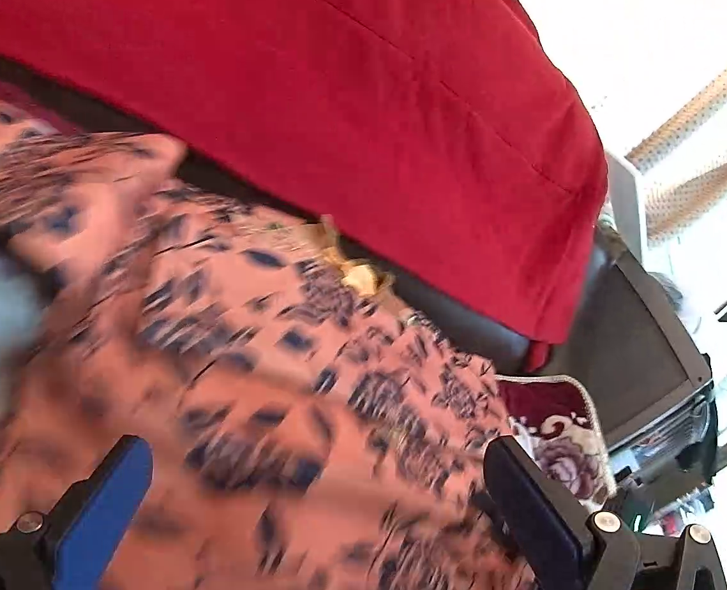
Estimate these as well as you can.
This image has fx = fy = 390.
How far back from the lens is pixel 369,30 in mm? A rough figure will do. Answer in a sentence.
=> From the lens, pixel 369,30 is about 416 mm away.
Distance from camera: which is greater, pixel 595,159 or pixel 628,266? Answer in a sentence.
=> Between pixel 595,159 and pixel 628,266, the one lying at greater depth is pixel 628,266.
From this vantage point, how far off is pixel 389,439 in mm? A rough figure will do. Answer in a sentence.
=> By my estimate, pixel 389,439 is 236 mm from the camera.
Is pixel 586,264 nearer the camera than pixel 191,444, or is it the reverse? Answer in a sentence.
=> In the depth comparison of pixel 586,264 and pixel 191,444, the closer one is pixel 191,444.
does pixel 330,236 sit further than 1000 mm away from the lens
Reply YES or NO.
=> NO
